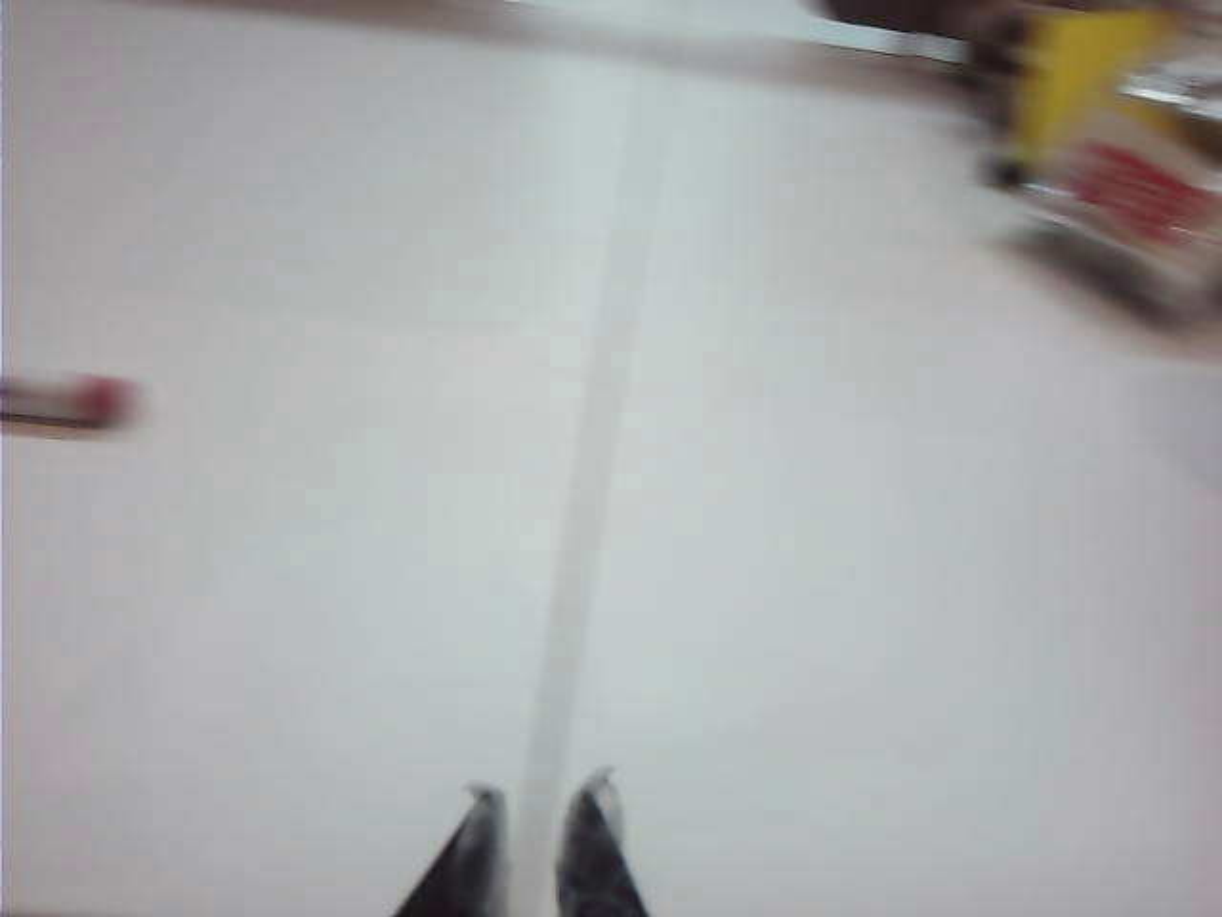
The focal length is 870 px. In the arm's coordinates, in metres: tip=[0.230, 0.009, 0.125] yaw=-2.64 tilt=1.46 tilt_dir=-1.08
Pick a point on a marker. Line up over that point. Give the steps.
Marker: at (67, 402)
Where the gripper would land: below the image
Error right in the image ~ -0.162 m
Error up in the image ~ 0.172 m
Image right, in the arm's axes = (cos(yaw), sin(yaw)) = (cos(-2.64), sin(-2.64)) = (-0.877, -0.481)
Image up, in the arm's axes = (-sin(yaw), cos(yaw)) = (0.481, -0.877)
Move = error right * image right + error up * image up = -0.162 * (-0.877, -0.481) + 0.172 * (0.481, -0.877) = (0.225, -0.073) m
New position = tip + move = (0.230, 0.009) + (0.225, -0.073) = (0.455, -0.064) m
Length of the move = sqrt(0.225**2 + (-0.073)**2) = 0.237 m
Lined up already (within 0.02 m)? 0.237 >= 0.02, so no
